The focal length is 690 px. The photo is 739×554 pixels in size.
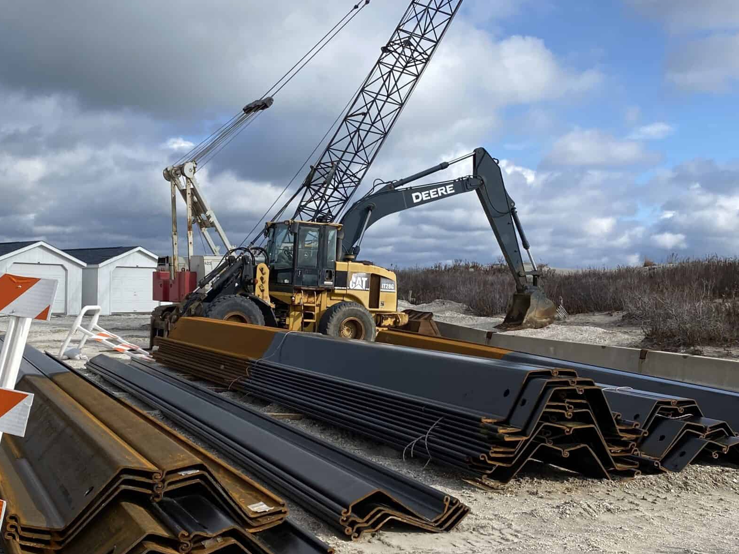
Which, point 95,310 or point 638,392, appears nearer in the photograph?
point 638,392

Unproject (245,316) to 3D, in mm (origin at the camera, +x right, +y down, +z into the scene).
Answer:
(-2261, 717, 12406)

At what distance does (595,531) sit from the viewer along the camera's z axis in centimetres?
493

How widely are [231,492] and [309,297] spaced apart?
9.52 metres

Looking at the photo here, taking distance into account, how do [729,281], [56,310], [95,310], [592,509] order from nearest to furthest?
1. [592,509]
2. [95,310]
3. [729,281]
4. [56,310]

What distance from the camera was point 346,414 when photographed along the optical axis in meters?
7.37

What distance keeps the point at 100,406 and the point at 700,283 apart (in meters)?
21.4

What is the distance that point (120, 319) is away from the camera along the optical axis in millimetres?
27474

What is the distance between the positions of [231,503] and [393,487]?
1.79 m

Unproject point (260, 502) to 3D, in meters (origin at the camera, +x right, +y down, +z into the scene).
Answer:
(-0.63, 1.30, 3.95)

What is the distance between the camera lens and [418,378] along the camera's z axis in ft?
22.8

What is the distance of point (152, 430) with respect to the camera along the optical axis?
447 centimetres

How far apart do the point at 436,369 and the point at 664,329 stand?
10856 millimetres

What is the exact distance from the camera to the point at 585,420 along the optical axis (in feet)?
19.9

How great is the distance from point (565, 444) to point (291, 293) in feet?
25.8

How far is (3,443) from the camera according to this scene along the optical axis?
4.72 m

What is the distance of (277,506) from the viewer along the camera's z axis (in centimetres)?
392

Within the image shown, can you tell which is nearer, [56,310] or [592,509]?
[592,509]

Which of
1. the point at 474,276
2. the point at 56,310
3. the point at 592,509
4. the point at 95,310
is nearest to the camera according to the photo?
the point at 592,509

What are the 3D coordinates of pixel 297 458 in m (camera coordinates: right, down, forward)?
(-0.57, 1.40, 5.31)

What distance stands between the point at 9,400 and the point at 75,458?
4.49 feet

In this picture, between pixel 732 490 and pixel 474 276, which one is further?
pixel 474 276

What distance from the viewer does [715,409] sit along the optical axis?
7839mm
